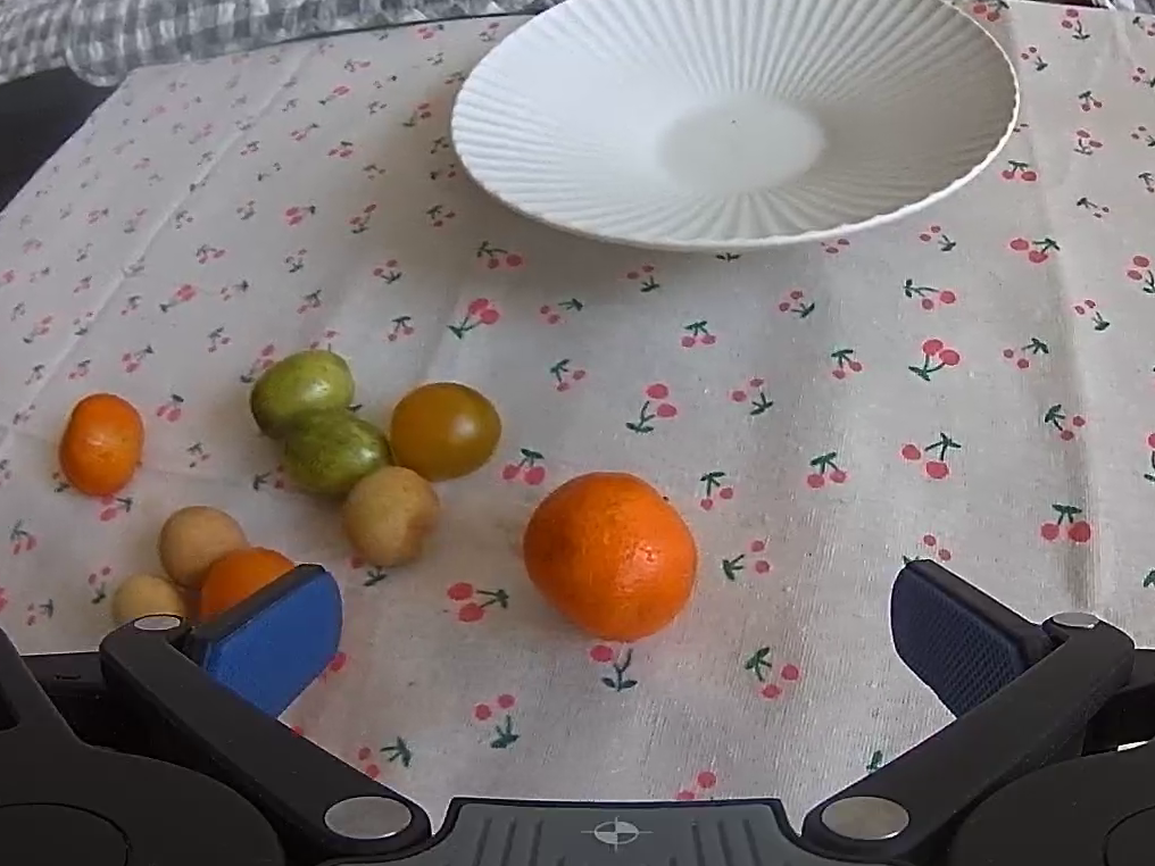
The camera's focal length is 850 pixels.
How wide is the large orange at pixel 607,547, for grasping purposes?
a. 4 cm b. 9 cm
a
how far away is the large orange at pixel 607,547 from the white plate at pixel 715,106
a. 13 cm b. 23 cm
b
